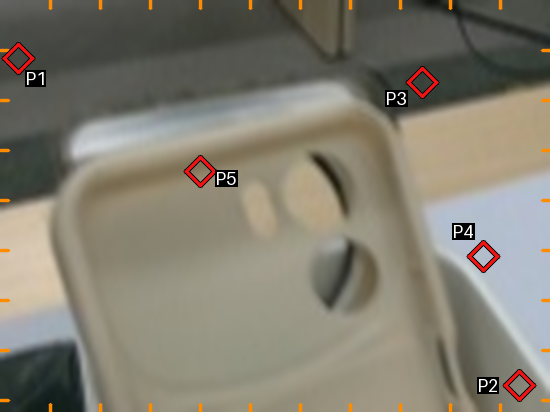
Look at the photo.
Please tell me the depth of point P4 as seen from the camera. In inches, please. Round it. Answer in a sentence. The depth is 14 inches.
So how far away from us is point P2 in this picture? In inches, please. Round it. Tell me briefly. Close to 8 inches.
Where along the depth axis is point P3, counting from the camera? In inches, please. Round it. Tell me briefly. 70 inches from the camera.
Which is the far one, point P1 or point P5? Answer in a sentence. Point P1 is the more distant one.
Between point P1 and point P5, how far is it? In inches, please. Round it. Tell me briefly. Close to 71 inches.
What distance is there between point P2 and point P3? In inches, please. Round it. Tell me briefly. About 64 inches apart.
